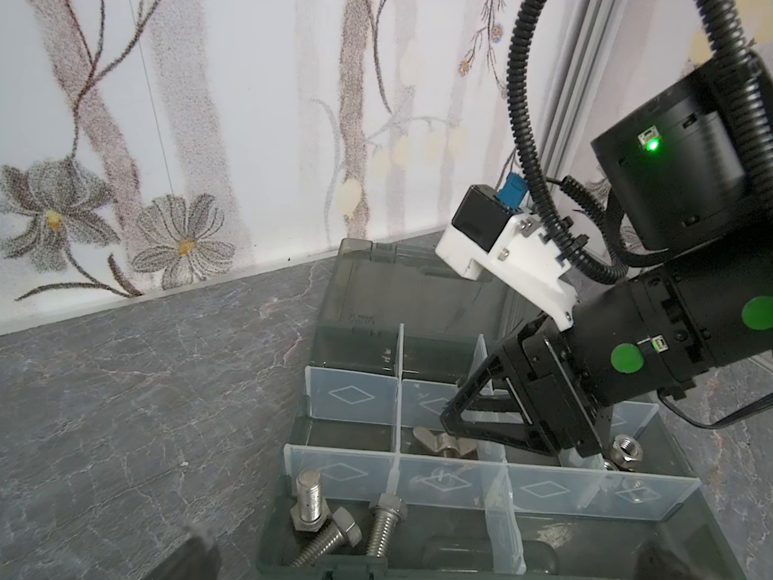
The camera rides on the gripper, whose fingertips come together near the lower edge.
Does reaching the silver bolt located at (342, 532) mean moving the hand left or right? left
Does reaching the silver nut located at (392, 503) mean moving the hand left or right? left
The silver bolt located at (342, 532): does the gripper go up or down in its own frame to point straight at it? down
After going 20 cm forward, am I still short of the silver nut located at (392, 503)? no
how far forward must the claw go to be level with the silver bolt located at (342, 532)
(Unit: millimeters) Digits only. 113
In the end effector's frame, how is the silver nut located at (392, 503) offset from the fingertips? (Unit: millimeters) 19 left, then 139 down, then 133 forward
